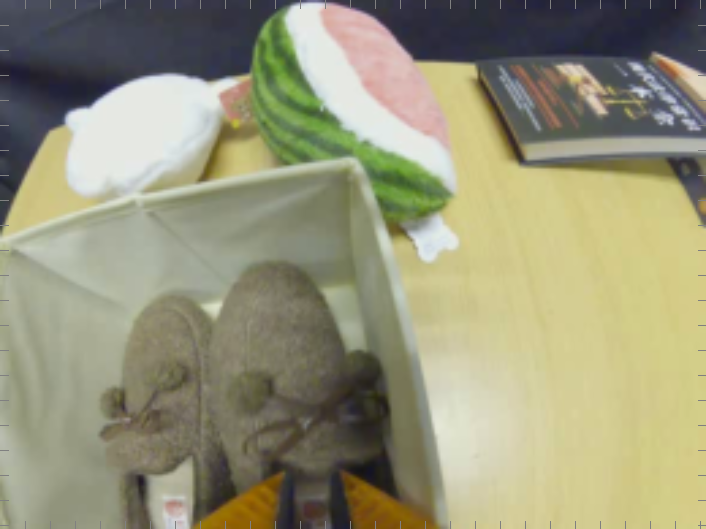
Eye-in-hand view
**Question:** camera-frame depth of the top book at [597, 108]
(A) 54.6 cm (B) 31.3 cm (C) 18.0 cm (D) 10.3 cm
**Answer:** (B) 31.3 cm

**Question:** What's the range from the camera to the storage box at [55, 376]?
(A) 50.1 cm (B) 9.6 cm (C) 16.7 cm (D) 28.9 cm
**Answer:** (C) 16.7 cm

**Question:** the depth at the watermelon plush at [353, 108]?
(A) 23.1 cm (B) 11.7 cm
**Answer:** (A) 23.1 cm

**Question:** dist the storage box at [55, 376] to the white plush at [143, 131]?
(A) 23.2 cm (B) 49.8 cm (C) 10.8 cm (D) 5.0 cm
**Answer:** (A) 23.2 cm

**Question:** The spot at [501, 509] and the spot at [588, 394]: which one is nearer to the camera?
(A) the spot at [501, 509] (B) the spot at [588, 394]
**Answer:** (A) the spot at [501, 509]

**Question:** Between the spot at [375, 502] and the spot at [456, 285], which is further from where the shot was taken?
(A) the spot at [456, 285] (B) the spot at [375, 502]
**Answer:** (A) the spot at [456, 285]

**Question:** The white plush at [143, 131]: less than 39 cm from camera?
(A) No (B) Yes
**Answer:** (B) Yes

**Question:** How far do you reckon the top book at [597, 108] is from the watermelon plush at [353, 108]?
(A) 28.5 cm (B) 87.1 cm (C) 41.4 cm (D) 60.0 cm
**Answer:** (A) 28.5 cm

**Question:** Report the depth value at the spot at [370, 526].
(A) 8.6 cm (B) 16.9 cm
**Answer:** (A) 8.6 cm

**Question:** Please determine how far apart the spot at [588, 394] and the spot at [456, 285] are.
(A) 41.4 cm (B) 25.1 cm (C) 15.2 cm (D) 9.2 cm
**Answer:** (C) 15.2 cm

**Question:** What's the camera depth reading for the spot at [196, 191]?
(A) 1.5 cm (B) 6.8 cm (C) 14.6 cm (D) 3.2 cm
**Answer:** (C) 14.6 cm

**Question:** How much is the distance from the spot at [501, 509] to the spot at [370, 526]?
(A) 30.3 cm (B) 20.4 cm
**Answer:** (B) 20.4 cm

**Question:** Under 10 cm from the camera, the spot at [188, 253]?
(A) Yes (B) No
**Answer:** (B) No

